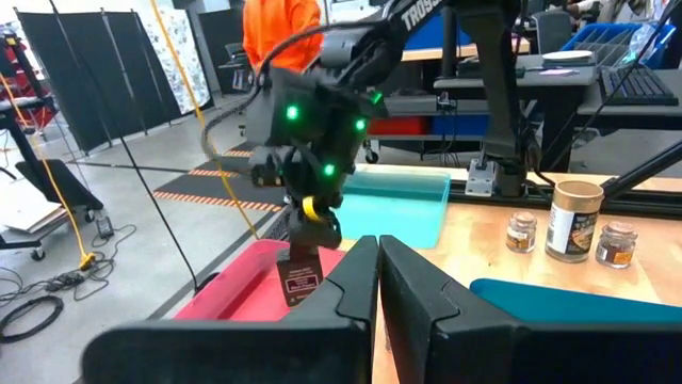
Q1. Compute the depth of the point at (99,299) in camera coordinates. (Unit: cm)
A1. 194.0 cm

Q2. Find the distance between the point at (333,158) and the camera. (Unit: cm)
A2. 37.2 cm

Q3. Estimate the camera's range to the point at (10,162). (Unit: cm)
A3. 287.9 cm

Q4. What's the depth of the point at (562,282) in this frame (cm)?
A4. 48.0 cm

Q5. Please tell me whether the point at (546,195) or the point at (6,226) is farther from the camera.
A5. The point at (6,226)

